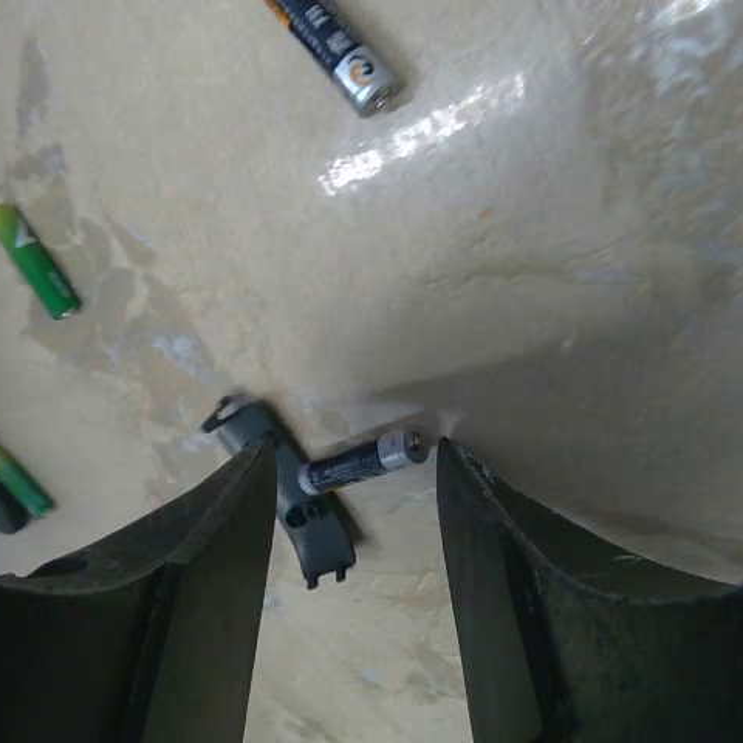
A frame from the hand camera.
- Flicking between left and right images of a stereo camera here, which would appear to jump more: the small green cylinder @ (48, 282) or the battery @ (369, 84)?
- The battery
- Relative to the small green cylinder @ (48, 282), is steering to the right a move toward or away from it?
- Away from
- If the small green cylinder @ (48, 282) were pulled directly toward the battery @ (369, 84), would it move to the right or left in the image?
- Right
- Taking the top-left corner as the origin, which would have the minimum y pixel coordinate, the small green cylinder @ (48, 282) or the battery @ (369, 84)?
- The battery
